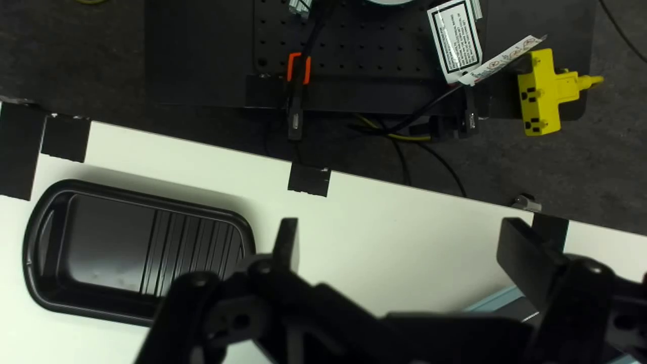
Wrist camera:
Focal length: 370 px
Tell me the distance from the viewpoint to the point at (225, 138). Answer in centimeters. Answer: Roughly 118.7 centimeters
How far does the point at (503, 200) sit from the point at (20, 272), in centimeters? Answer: Roughly 128.2 centimeters
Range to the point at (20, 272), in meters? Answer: Roughly 0.443 meters
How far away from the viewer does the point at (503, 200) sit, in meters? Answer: Roughly 1.275 meters
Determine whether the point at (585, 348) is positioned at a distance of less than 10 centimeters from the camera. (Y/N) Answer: Y
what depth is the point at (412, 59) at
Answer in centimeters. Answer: Roughly 47.9 centimeters
